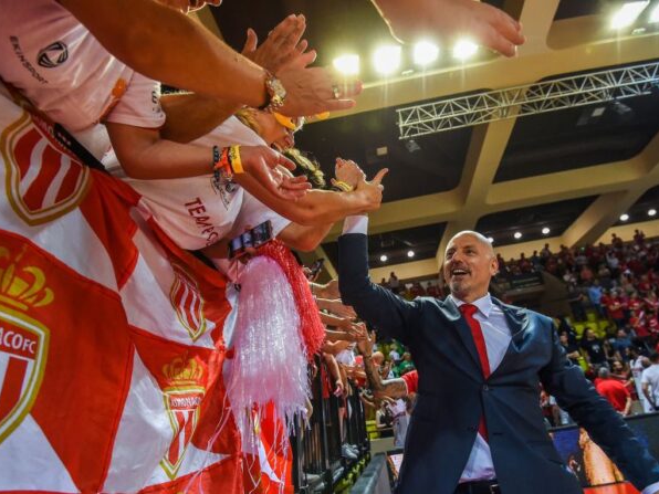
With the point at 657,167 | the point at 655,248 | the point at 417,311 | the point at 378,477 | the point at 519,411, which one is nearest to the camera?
the point at 519,411

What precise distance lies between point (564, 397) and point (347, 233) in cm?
129

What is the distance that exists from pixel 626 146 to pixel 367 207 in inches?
549

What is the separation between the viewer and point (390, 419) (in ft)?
27.1

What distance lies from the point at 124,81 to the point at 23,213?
0.42 m

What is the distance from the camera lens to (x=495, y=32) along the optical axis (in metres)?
1.17

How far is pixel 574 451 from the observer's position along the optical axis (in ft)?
19.0

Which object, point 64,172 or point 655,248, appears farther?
point 655,248

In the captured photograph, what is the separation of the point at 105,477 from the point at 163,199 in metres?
0.66

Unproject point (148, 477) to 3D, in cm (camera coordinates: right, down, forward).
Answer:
(-40, 51, 110)

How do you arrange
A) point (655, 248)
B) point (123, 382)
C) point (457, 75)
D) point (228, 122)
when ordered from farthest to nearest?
point (655, 248)
point (457, 75)
point (228, 122)
point (123, 382)

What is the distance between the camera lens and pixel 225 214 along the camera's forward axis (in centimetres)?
140

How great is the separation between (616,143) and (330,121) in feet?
26.5

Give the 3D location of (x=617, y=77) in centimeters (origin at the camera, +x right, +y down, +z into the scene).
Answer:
(600, -352, 998)

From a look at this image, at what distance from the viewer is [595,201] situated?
16228mm

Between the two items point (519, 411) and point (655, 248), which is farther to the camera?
point (655, 248)

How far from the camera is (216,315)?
152 cm

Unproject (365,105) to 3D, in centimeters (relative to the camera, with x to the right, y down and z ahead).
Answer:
(65, -255, 879)

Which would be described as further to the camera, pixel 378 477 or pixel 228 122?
pixel 378 477

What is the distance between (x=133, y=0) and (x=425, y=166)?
479 inches

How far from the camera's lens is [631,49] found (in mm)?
8478

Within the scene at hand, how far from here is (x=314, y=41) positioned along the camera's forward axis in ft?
24.1

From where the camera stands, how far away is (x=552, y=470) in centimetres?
186
